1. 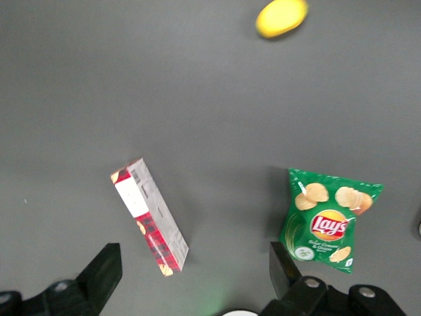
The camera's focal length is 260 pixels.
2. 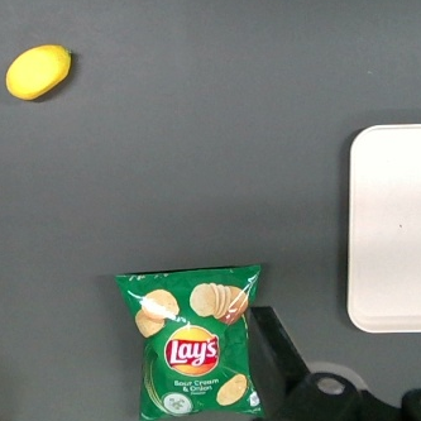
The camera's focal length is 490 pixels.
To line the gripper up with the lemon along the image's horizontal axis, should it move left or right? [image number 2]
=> left
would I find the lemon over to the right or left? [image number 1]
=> right
